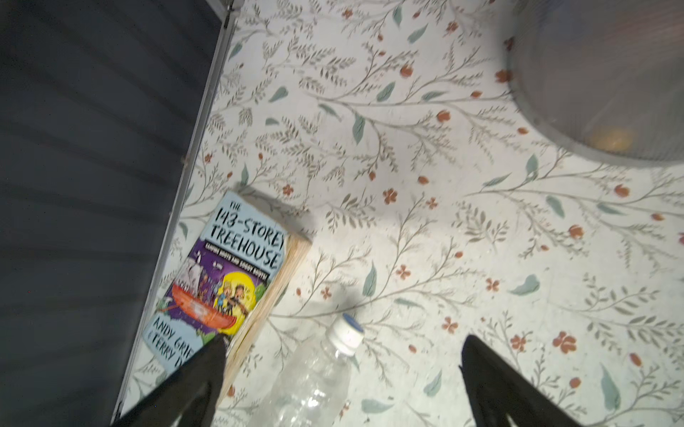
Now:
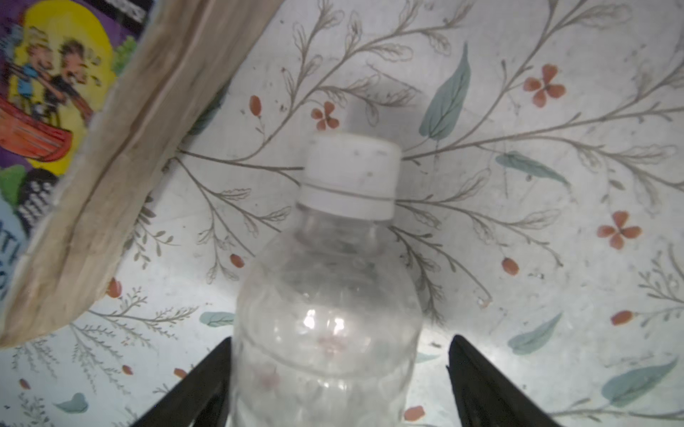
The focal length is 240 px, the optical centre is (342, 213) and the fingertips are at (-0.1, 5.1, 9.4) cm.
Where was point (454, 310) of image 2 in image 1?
[394, 376]
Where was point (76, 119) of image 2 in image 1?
[238, 312]
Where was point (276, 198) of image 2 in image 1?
[308, 331]
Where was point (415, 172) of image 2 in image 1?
[364, 311]
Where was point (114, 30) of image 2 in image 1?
[256, 281]
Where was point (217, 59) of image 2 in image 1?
[285, 281]
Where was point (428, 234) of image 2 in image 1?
[375, 338]
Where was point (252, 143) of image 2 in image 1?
[297, 307]
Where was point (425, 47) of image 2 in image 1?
[359, 263]
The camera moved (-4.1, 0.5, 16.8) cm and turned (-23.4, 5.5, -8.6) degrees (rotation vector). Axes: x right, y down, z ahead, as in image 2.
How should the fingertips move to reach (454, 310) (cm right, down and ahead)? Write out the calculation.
In image 1: (394, 376)
Lens distortion: small
Without the rotation = (394, 376) rotated by (23.4, -5.5, 8.6) degrees = (350, 261)
Shift in x = 350 - 454 = -104 px
Pixels from centre = 350 - 342 = 8 px
Depth = (focal length * move right - pixels from centre * move ahead) / shift = (240 * (-4.1) - 8 * 16.8) / (-104) = (-984 - 134.4) / (-104) = -1118.4 / (-104) = 10.8 cm
Right of the camera: about 5.1 cm
Down from the camera: about 4.1 cm
Offset = (right, down, depth) - fingertips = (5.1, 4.1, 10.8) - (-0.1, 5.1, 9.4) = (5.2, -1.0, 1.4) cm
Between the fingers? no
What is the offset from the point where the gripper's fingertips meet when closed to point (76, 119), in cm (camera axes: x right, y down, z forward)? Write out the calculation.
In image 1: (238, 312)
Lens distortion: small
Without the rotation = (238, 312) rotated by (23.4, -5.5, 8.6) degrees = (211, 194)
Shift in x = 211 - 76 = 135 px
Pixels from centre = 211 - 342 = -131 px
Depth = (focal length * move right - pixels from centre * move ahead) / shift = (240 * (-4.1) - (-131) * 16.8) / 135 = (-984 - (-2200.8)) / 135 = 1216.8 / 135 = 9.0 cm
Right of the camera: about -10.0 cm
Down from the camera: about -3.3 cm
Offset = (right, down, depth) - fingertips = (-10.0, -3.3, 9.0) - (-0.1, 5.1, 9.4) = (-9.9, -8.4, -0.4) cm
Between the fingers? no
